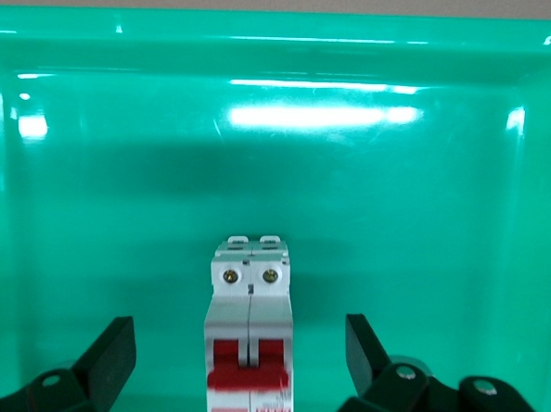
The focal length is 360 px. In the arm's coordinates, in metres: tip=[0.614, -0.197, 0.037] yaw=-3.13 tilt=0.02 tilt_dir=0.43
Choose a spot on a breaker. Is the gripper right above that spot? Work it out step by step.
Breaker: pixel (248, 324)
Going straight down, the gripper lands at: (240, 321)
Offset right in the image ~ 0.004 m
Offset up in the image ~ 0.008 m
Image right, in the arm's axes = (cos(yaw), sin(yaw)) = (cos(-3.13), sin(-3.13)) = (-1.000, -0.012)
Image up, in the arm's axes = (-sin(yaw), cos(yaw)) = (0.012, -1.000)
Move = offset right * image right + offset up * image up = 0.004 * (-1.000, -0.012) + 0.008 * (0.012, -1.000) = (-0.004, -0.008) m
Goal = tip + move = (0.614, -0.197) + (-0.004, -0.008) = (0.610, -0.205) m
Distance to move = sqrt((-0.004)**2 + (-0.008)**2) = 0.009 m
Lined up (within 0.02 m)? 0.009 < 0.02, so yes
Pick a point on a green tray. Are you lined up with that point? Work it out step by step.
Green tray: pixel (134, 138)
Going straight down, the gripper lands at: (240, 321)
Offset right in the image ~ -0.059 m
Offset up in the image ~ 0.084 m
Image right, in the arm's axes = (cos(yaw), sin(yaw)) = (cos(-3.13), sin(-3.13)) = (-1.000, -0.012)
Image up, in the arm's axes = (-sin(yaw), cos(yaw)) = (0.012, -1.000)
Move = offset right * image right + offset up * image up = -0.059 * (-1.000, -0.012) + 0.084 * (0.012, -1.000) = (0.060, -0.083) m
Goal = tip + move = (0.614, -0.197) + (0.060, -0.083) = (0.674, -0.280) m
Distance to move = sqrt(0.060**2 + (-0.083)**2) = 0.102 m
Lined up (within 0.02 m)? 0.102 >= 0.02, so no
